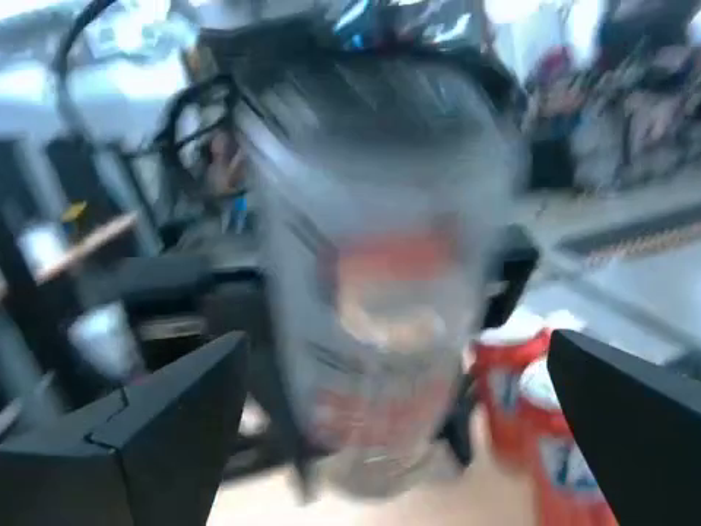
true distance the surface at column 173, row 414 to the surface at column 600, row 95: 17.5 ft
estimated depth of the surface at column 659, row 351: 6.6 ft
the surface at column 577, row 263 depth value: 10.1 ft
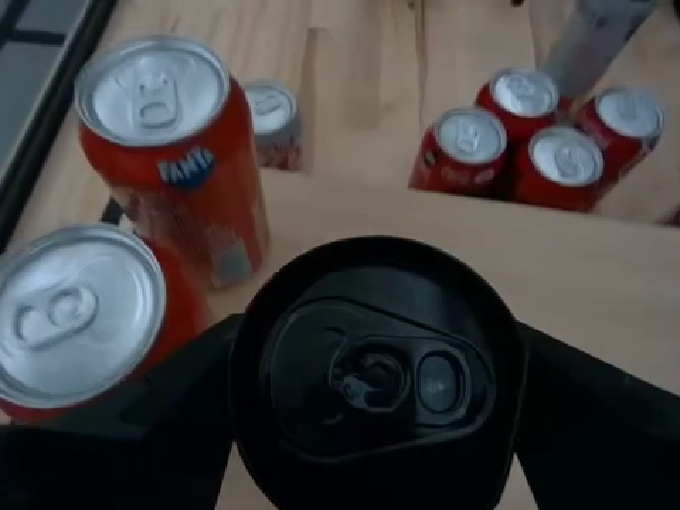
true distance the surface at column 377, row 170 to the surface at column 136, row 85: 1.1 ft
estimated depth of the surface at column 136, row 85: 0.5 ft
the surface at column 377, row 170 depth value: 1.6 ft
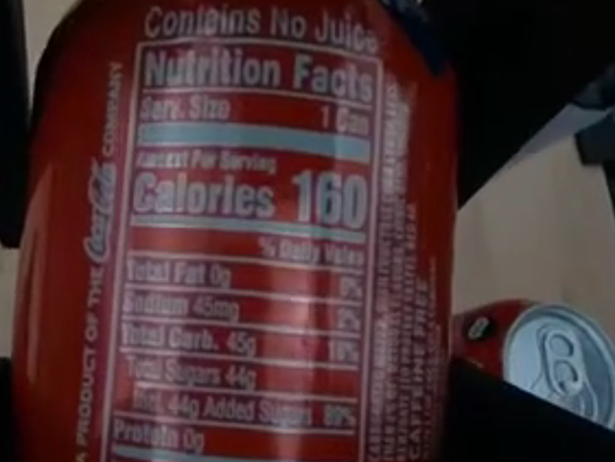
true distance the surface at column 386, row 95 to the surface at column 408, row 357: 0.1 ft
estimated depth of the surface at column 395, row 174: 0.3 ft
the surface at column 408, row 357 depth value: 0.3 ft
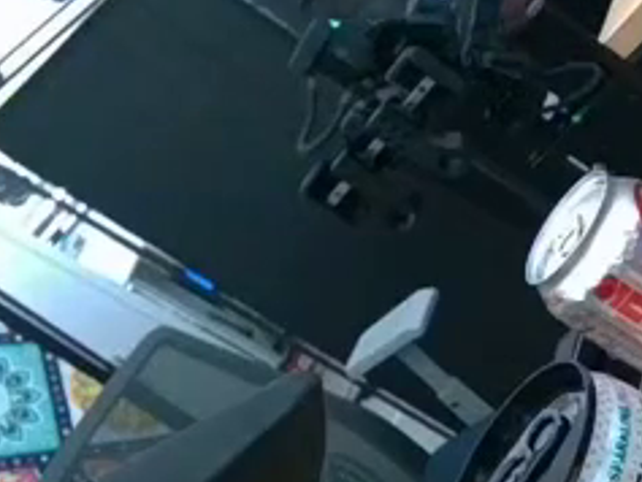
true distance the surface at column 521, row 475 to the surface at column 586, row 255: 0.6 ft
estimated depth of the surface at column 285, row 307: 7.0 ft
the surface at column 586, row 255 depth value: 1.1 ft
